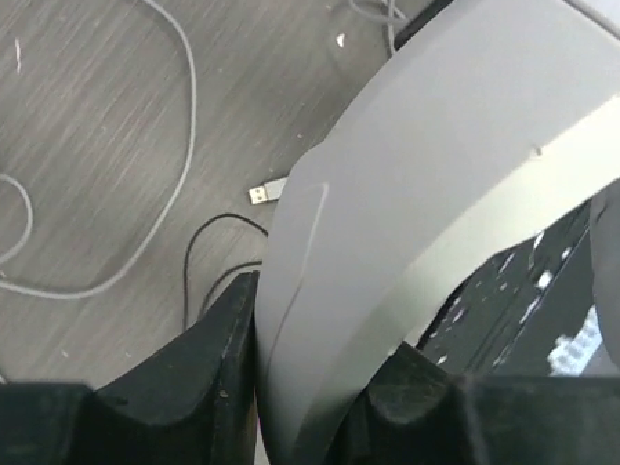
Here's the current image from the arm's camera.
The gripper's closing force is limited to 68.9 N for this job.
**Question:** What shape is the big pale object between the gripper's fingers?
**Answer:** It is a broad, curved band that arcs up towards the upper right.

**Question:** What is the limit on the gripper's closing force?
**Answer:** 68.9 N

**Question:** Depth reading at the point at (490, 112)? Use a full sentence.
**Answer:** The point at (490, 112) appears at a camera distance of 2.8 inches.

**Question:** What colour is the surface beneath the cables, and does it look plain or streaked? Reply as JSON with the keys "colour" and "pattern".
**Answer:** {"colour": "grey", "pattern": "streaked"}

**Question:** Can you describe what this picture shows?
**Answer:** A dark gripper is at a large, smooth, pale grey curved object above a grey streaked surface, with light and dark cables and a USB plug nearby.

